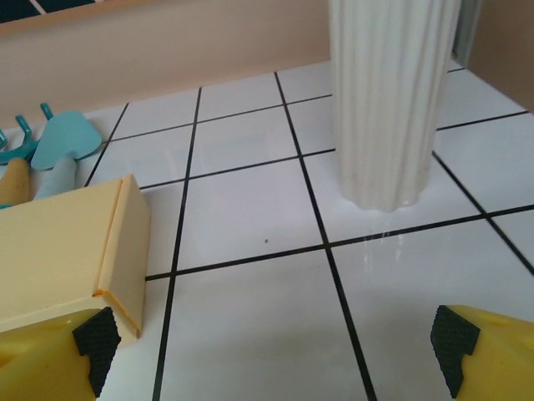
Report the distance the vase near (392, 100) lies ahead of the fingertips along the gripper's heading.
Something like 4.1in.
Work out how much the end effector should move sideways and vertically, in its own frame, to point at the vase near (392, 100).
The gripper should go 2.4in right and 1.8in up.
